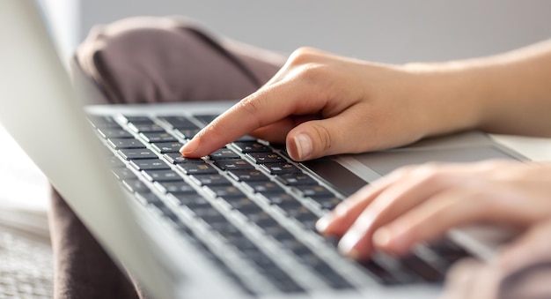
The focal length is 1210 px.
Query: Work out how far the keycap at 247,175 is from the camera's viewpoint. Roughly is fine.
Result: The keycap at 247,175 sits about 45 cm away.
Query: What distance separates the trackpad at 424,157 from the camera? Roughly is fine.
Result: Roughly 50 cm from the viewpoint.
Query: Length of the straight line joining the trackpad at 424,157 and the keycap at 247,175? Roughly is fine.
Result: About 9 cm.
